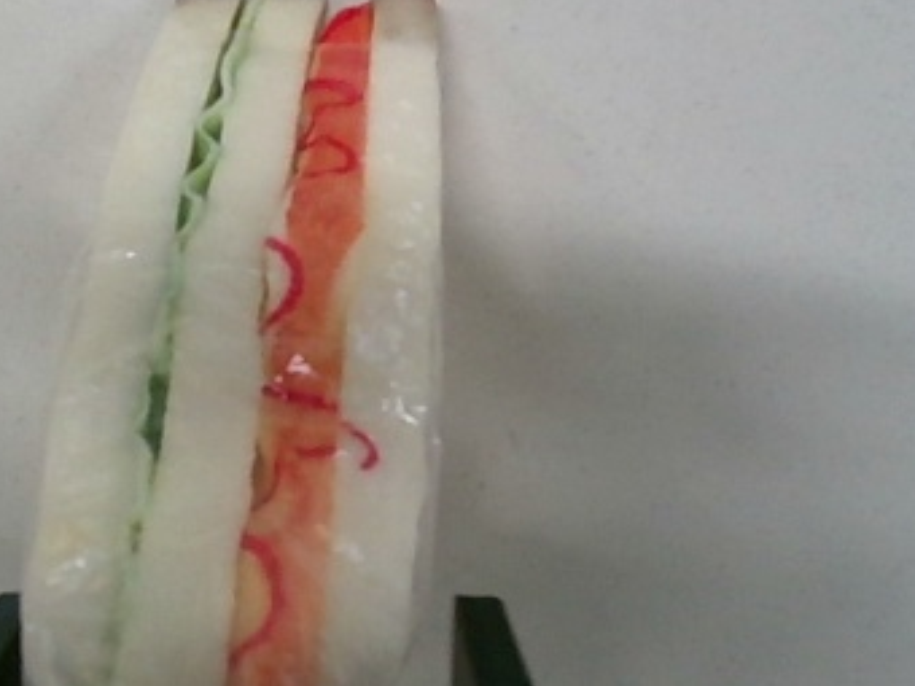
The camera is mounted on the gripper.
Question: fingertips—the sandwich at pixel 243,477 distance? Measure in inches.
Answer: approx. 2.0 inches

